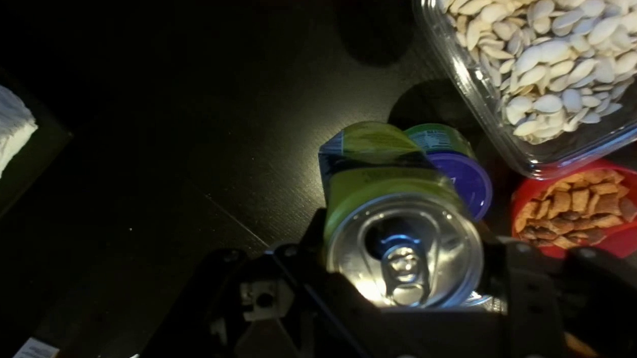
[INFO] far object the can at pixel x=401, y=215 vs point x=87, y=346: Point x=87, y=346.
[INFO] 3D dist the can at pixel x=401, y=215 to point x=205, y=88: 0.270 m.
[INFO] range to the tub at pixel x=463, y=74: 0.258 m.
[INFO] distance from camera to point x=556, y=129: 0.280 m.
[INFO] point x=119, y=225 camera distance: 0.455 m.
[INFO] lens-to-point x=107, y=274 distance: 0.510 m.
